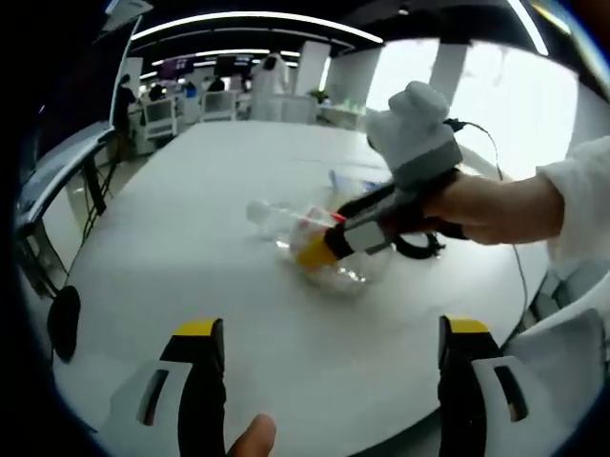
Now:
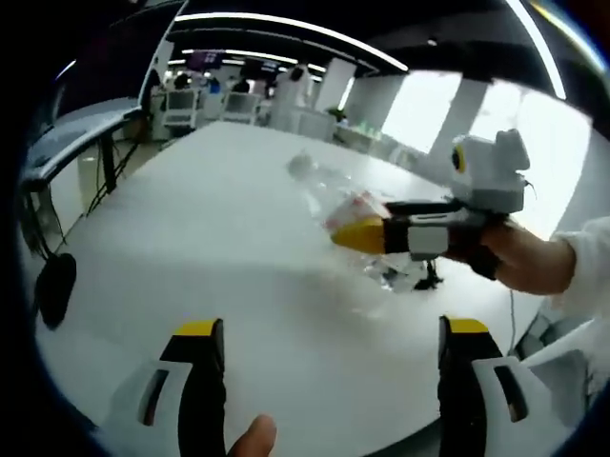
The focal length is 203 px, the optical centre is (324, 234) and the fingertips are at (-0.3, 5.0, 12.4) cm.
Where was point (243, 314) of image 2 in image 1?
[240, 315]
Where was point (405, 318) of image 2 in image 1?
[408, 292]
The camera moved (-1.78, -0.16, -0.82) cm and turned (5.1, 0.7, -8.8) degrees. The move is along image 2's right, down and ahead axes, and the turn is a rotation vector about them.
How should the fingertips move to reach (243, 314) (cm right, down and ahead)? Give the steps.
Match in image 1: (240, 315)
Lens distortion: too large to triangulate
Depth ≈ 17.8 cm
Right of the camera ≈ -8.0 cm
Down from the camera ≈ 7.9 cm
Offset = (right, down, depth) − fingertips = (-8.0, 7.9, 17.8) − (-0.3, 5.0, 12.4) = (-7.7, 2.9, 5.4) cm
Between the fingers? no
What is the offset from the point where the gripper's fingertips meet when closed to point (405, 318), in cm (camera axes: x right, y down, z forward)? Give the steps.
Match in image 1: (408, 292)
Lens distortion: too large to triangulate
Depth ≈ 24.2 cm
Right of the camera ≈ 10.9 cm
Down from the camera ≈ 11.3 cm
Offset = (right, down, depth) − fingertips = (10.9, 11.3, 24.2) − (-0.3, 5.0, 12.4) = (11.2, 6.3, 11.8) cm
Between the fingers? no
